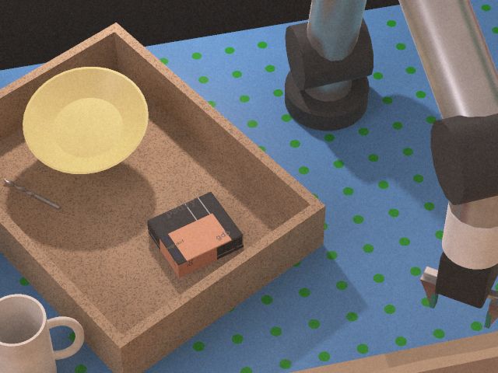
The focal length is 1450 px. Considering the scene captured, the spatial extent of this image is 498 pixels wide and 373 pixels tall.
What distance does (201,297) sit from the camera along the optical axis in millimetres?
1614

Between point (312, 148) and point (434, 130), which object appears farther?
point (312, 148)

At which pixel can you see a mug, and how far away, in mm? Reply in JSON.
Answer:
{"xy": [22, 327], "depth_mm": 1610}

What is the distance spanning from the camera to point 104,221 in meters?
1.761

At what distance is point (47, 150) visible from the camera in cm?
175.6

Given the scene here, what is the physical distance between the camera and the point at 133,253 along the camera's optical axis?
5.676ft

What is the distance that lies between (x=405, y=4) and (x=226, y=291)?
1.402 feet

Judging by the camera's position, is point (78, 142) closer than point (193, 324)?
No

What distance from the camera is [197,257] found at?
169.7cm

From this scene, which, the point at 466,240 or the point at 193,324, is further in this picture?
the point at 193,324

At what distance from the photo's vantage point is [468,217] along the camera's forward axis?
4.542 ft

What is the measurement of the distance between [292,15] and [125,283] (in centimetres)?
65.5

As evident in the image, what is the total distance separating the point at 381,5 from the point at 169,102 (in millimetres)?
516

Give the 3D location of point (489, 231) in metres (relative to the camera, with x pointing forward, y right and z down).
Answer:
(1.390, 0.231, 0.043)

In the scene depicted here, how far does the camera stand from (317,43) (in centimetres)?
175.6

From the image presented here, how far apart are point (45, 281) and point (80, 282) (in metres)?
0.063

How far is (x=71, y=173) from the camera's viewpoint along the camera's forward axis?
172.6 centimetres

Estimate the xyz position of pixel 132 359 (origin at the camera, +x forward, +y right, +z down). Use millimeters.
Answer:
(1595, -128, 190)
